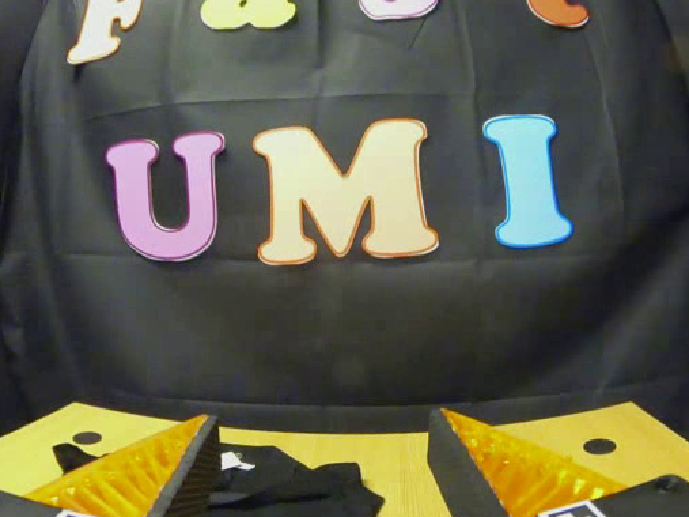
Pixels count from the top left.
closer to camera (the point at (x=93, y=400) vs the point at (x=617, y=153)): point at (x=617, y=153)
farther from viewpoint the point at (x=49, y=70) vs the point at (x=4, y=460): point at (x=49, y=70)
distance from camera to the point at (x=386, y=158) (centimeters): 85.0
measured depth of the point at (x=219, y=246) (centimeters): 88.4
